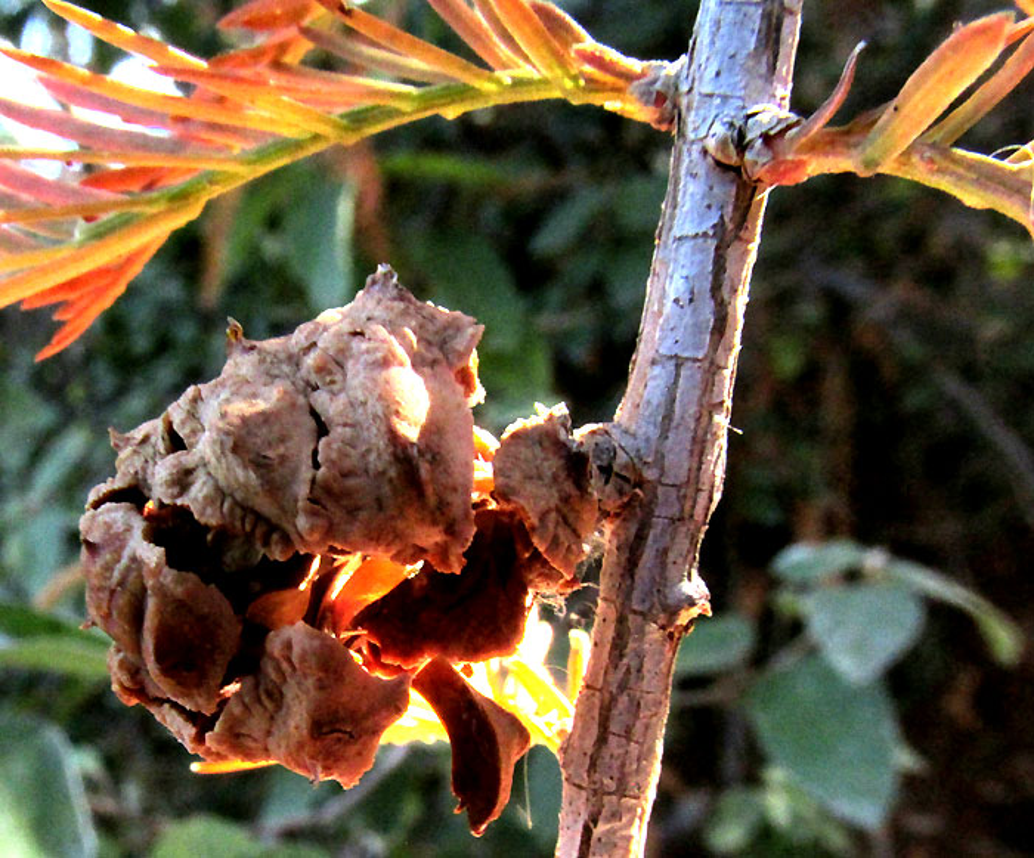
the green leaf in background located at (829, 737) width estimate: 1.7 cm.
